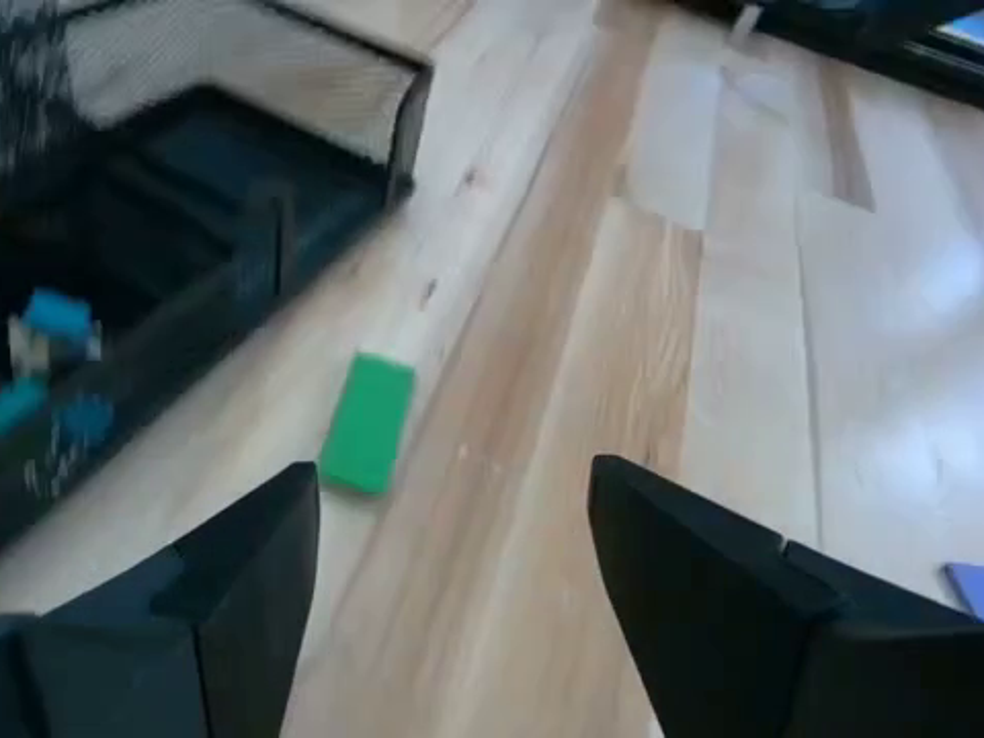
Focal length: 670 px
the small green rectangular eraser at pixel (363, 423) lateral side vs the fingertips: left
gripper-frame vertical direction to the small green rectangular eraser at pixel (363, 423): down
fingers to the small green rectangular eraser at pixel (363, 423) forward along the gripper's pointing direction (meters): 0.073
